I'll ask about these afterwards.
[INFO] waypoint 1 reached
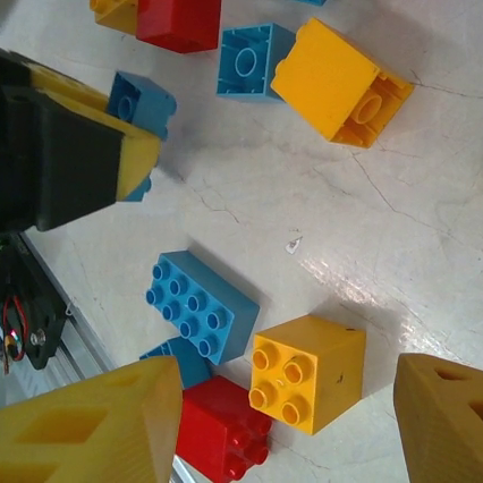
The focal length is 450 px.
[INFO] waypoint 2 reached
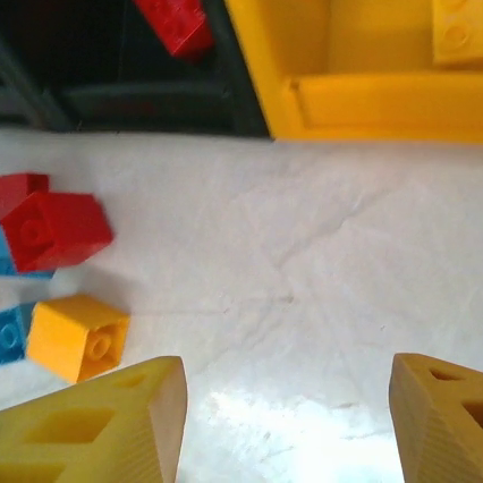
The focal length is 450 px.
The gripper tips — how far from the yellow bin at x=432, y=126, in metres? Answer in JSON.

{"value_m": 0.106}

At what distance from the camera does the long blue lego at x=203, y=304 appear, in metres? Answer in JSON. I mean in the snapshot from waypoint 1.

{"value_m": 0.228}

